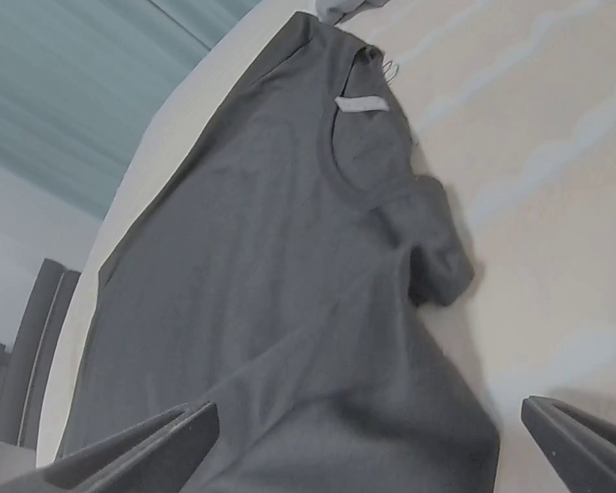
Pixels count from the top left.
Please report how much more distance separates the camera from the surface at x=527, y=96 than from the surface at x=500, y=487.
0.050 m
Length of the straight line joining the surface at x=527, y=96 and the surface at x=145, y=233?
0.515 m
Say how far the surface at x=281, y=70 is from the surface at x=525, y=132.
0.288 m
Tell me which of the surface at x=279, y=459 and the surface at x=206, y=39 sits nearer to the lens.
the surface at x=279, y=459
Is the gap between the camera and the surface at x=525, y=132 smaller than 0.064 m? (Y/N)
N
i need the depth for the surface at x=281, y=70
0.347 m
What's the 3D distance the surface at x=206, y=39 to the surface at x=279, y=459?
1.739 m
